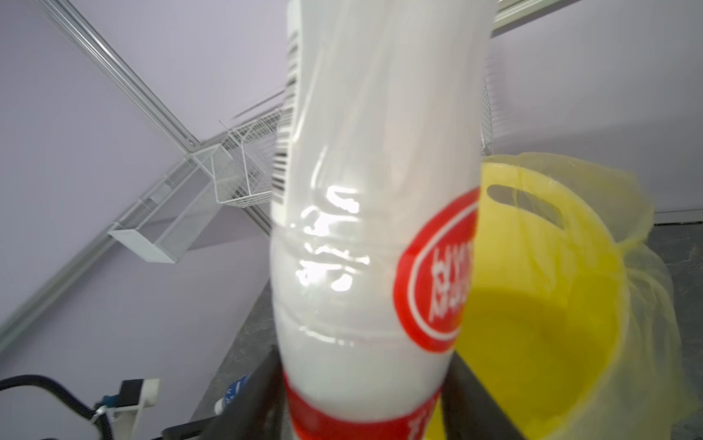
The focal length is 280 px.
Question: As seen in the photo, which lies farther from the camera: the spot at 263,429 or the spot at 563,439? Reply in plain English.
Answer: The spot at 563,439 is further away.

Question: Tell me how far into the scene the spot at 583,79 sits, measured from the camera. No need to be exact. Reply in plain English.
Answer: I'd say 37 cm.

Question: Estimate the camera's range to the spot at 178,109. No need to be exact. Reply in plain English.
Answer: Around 71 cm.

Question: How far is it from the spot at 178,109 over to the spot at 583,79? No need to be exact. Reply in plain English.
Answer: It comes to 84 cm.

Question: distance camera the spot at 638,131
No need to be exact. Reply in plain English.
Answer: It's about 39 cm away.

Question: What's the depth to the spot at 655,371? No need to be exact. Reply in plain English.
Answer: Looks like 15 cm.

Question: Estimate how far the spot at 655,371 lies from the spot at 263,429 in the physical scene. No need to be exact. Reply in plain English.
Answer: About 20 cm, straight-line.

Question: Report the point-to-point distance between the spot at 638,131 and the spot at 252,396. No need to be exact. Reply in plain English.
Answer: Just about 57 cm.

